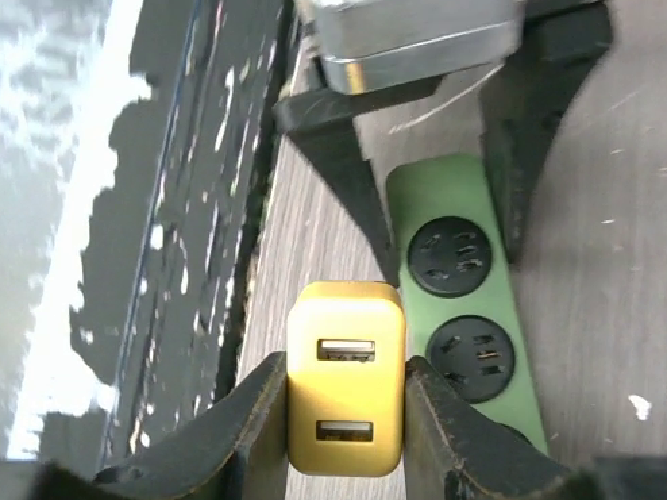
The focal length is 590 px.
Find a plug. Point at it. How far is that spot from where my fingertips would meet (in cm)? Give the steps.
Where the fingertips would meet: pixel (344, 368), depth ~ 14.9 cm
Plug: pixel (344, 318), depth ~ 12.4 cm
Ahead = object depth - fingertip depth = 12.4 - 14.9 = -2.5 cm
Right of the fingertips ~ 0.1 cm
Down from the fingertips ~ -1.4 cm
Total distance = sqrt(ahead**2 + right**2 + down**2) = sqrt((-2.5)**2 + 0.1**2 + (-1.4)**2) = 2.9 cm
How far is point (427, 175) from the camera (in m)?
0.26
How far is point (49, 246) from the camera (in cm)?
35.7
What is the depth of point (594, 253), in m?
0.26
